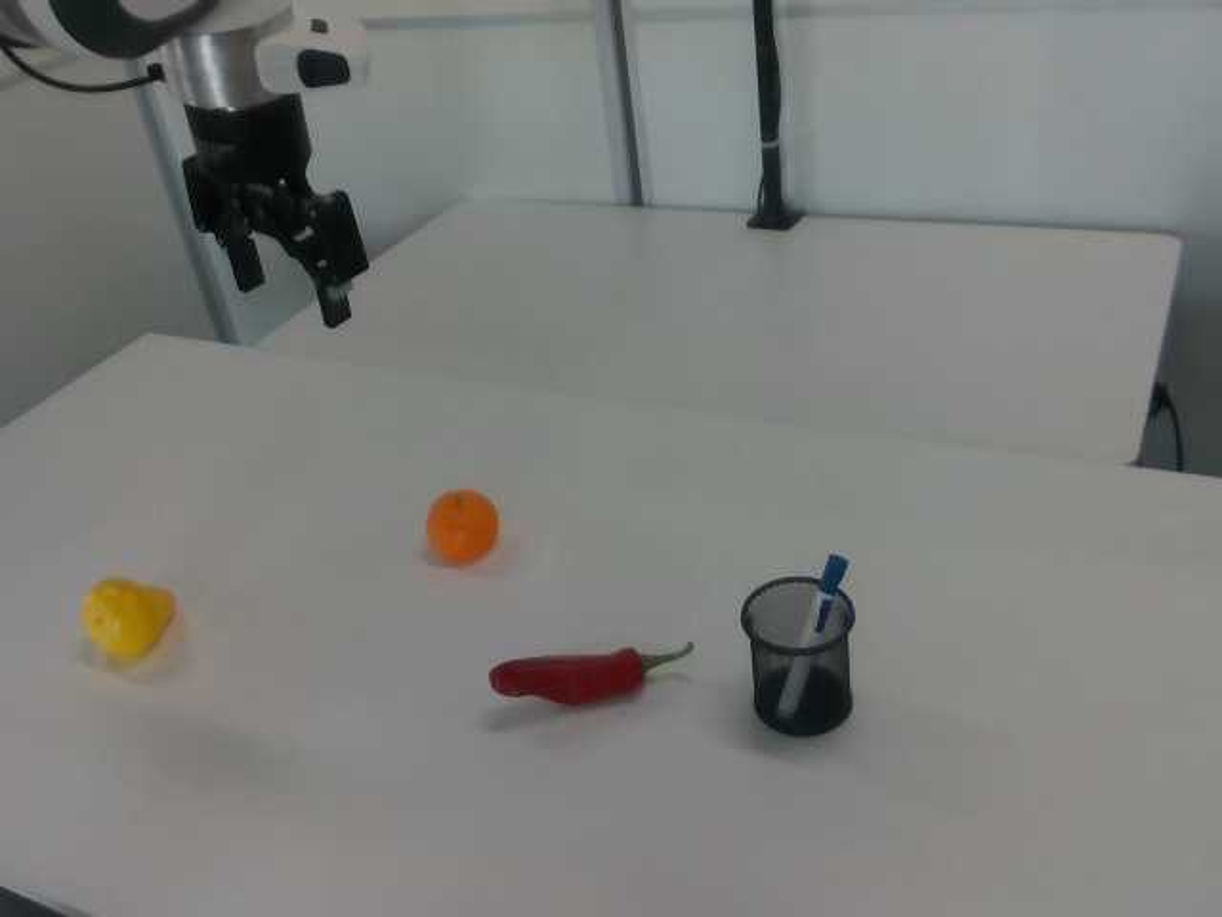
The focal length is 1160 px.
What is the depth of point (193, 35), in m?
0.700
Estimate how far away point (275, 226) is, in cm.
80.0
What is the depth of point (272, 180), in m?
0.773
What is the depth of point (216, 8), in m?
0.690
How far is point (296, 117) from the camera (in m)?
0.770
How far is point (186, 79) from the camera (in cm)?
72.1
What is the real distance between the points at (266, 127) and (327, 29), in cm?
7.4
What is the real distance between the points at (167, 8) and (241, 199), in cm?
18.7
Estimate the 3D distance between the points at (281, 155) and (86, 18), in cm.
17.1
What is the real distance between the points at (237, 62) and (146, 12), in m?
0.090
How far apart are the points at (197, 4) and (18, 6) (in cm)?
9.1
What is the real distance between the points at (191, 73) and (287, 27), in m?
0.066
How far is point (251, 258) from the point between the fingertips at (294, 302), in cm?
5.0
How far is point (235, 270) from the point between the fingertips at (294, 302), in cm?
5.1
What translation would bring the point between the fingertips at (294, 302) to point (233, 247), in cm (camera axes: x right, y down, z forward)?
-4.3, -4.0, -0.8
